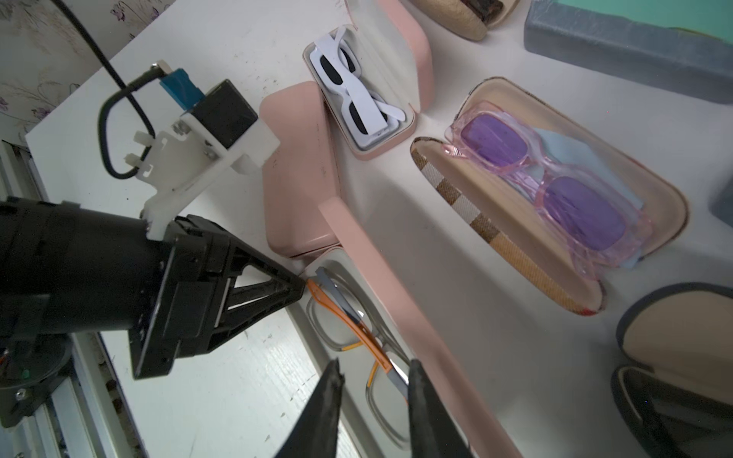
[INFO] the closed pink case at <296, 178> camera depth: 232 millimetres.
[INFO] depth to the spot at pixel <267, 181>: 238 millimetres.
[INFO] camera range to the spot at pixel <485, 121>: 207 millimetres.
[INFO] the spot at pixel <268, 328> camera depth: 223 millimetres.
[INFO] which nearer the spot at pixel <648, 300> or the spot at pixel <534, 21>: The spot at pixel <648, 300>.
